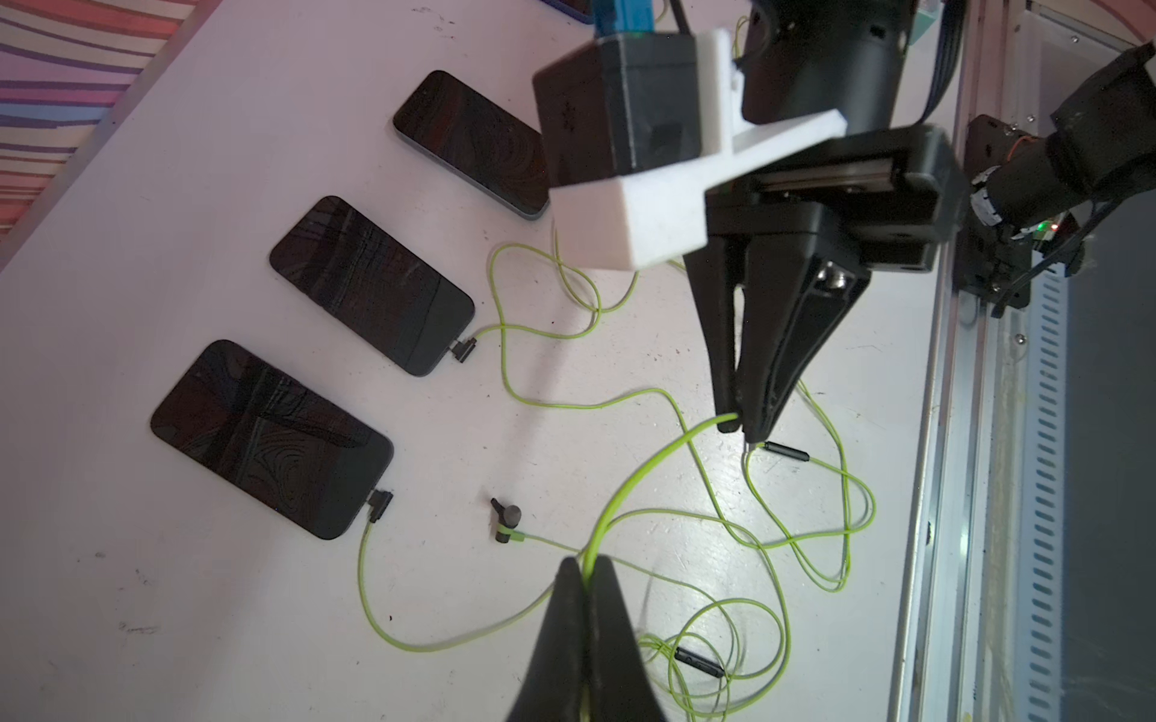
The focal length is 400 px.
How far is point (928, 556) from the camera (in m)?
0.316
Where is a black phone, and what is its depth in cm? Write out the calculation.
Location: (238, 417)
Opposite edges: (180, 380), (367, 496)
Size in the image = √((367 − 180)² + (496 − 380)²) = 220 px
True size ≈ 15.0 cm
Depth = focal length × true size ÷ size in the image = 400 × 15.0 ÷ 220 = 27.3 cm
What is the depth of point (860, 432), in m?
0.335
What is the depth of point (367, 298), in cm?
30.7
